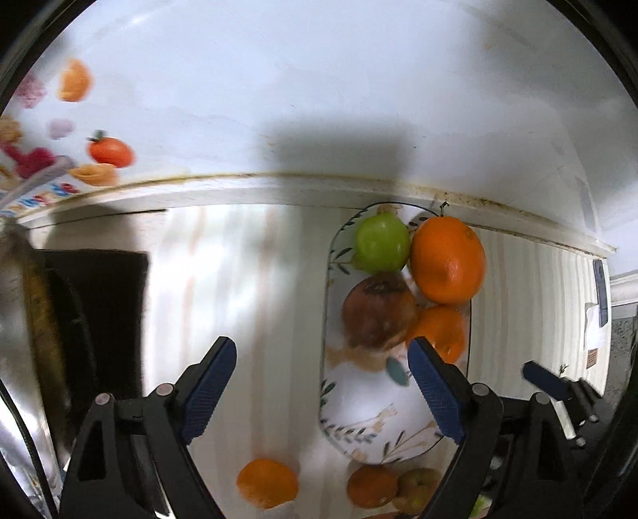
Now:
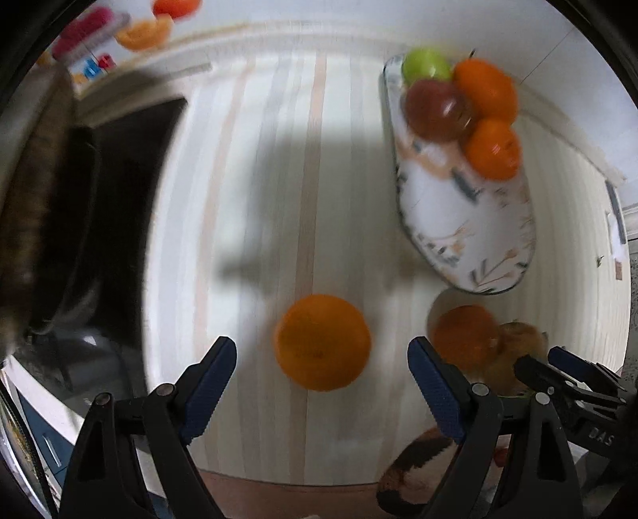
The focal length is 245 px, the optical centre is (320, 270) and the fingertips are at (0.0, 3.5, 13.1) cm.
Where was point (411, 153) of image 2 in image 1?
[344, 355]
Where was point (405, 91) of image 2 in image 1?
[344, 303]
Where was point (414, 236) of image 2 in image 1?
[332, 433]
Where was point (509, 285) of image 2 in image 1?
[419, 453]
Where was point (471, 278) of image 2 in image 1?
[383, 449]
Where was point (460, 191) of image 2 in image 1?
[390, 378]
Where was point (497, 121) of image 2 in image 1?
[448, 309]
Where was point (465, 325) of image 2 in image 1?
[364, 487]
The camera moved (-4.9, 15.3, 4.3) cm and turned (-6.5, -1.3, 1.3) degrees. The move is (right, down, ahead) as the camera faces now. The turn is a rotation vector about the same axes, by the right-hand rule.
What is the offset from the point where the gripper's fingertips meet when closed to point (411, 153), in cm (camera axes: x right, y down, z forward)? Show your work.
Same point in image 1: (344, 355)
Lens distortion: too large to triangulate
Depth by eye: about 18.5 cm
Right of the camera: about 7.9 cm
Down from the camera: about -10.2 cm
From the fingertips = (right, down, depth) - fingertips = (7.9, -10.2, 18.5) - (0.0, 3.5, 13.1) = (7.9, -13.7, 5.4) cm
Would closing now pinch that exact spot? no
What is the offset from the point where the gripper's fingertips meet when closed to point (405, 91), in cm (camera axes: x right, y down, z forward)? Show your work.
Same point in image 1: (344, 303)
Lens distortion: too large to triangulate
Depth by eye: about 16.4 cm
Right of the camera: about 7.5 cm
Down from the camera: about -15.8 cm
From the fingertips = (right, down, depth) - fingertips = (7.5, -15.8, 16.4) - (0.0, 3.5, 13.1) = (7.5, -19.3, 3.3) cm
Would closing now pinch that exact spot? no
